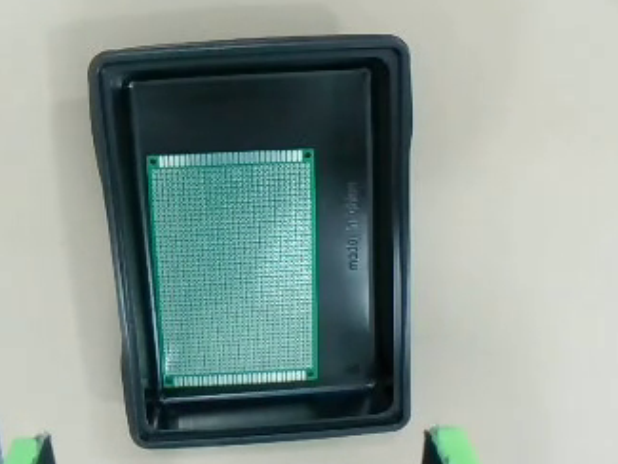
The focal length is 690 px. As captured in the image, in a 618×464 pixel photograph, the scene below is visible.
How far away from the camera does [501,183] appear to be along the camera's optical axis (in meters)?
0.343

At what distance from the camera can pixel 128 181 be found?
0.296 meters

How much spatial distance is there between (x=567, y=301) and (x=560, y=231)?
1.62 inches

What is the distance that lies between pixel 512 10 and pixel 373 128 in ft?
0.319

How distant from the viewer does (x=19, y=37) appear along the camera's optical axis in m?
0.293

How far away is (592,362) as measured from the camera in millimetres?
375

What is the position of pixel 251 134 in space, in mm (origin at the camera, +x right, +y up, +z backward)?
(-26, 45, -315)

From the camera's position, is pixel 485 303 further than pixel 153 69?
Yes

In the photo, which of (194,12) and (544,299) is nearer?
(194,12)

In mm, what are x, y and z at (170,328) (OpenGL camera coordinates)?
(-68, -48, -332)

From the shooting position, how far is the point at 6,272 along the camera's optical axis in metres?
0.317

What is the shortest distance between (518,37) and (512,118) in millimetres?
42

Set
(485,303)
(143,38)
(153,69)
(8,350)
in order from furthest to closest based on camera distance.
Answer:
(485,303)
(8,350)
(143,38)
(153,69)

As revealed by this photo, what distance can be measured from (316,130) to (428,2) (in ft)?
0.276

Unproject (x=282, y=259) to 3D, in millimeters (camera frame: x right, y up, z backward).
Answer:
(-13, -13, -332)

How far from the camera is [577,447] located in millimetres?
388

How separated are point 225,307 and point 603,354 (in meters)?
0.222

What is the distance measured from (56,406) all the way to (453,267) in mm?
220

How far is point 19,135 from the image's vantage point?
0.996ft

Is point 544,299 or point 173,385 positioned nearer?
point 173,385

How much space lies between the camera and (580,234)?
0.355 m

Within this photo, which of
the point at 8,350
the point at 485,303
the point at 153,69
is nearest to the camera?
the point at 153,69

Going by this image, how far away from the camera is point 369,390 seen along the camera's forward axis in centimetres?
34.1
